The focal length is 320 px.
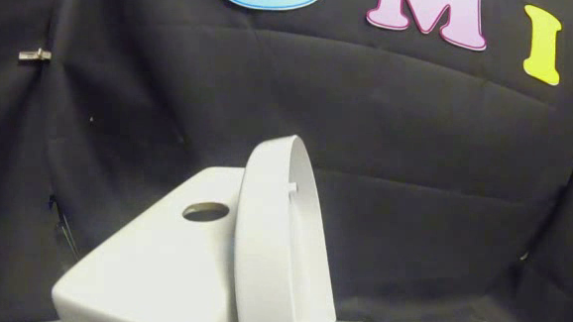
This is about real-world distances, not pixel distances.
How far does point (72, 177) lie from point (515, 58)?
150.4cm

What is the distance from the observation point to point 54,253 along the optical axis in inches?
36.64

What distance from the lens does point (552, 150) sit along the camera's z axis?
0.820m

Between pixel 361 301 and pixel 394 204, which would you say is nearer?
pixel 394 204

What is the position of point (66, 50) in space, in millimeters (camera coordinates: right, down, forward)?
(-709, -443, 795)

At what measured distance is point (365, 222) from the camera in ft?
3.219

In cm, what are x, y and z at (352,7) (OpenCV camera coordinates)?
(17.6, -48.7, 76.3)

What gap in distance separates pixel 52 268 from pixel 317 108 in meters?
1.177

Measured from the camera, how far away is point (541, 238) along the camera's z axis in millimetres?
973

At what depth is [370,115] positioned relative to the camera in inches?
33.83

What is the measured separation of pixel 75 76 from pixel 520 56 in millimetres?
1398

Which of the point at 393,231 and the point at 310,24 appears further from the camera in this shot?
the point at 393,231

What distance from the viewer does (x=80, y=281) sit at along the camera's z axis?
207mm

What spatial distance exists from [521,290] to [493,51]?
1.173 m

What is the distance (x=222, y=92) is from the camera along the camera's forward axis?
2.812ft

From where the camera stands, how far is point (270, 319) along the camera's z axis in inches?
6.79

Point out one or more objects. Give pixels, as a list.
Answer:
- white cistern (160,279)
- toilet lid (279,279)

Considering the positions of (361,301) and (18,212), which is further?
(361,301)
